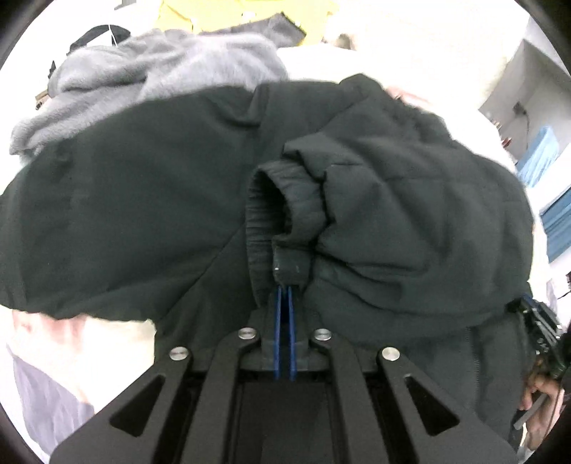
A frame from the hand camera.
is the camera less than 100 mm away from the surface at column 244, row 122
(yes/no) no
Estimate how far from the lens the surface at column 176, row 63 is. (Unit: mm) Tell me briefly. 192 mm or so.
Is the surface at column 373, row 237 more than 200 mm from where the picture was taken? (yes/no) no
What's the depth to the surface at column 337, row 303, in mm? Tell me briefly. The surface at column 337, row 303 sits about 120 mm away.
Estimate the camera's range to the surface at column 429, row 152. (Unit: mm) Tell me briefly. Somewhere near 125 mm.
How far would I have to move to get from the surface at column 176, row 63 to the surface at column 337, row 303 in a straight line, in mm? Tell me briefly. Around 318 mm, point to point.
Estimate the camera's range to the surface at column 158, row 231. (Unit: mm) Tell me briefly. 128 mm from the camera.
